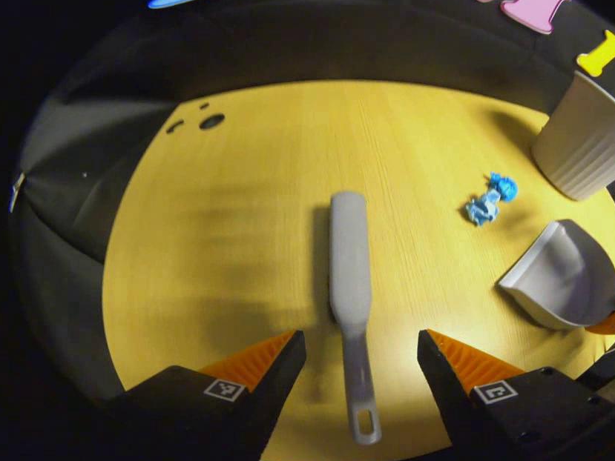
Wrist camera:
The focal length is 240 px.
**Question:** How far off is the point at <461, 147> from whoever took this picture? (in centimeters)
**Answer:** 30.8 cm from the camera.

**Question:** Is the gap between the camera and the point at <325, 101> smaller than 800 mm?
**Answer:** Yep

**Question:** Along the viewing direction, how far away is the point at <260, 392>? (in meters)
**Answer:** The depth is 0.078 m.

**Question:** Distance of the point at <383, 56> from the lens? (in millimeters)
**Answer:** Roughly 314 mm.

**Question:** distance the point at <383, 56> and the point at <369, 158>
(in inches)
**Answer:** Roughly 10.2 in in a straight line.

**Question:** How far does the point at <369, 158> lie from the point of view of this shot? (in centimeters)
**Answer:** Approximately 31.3 cm.

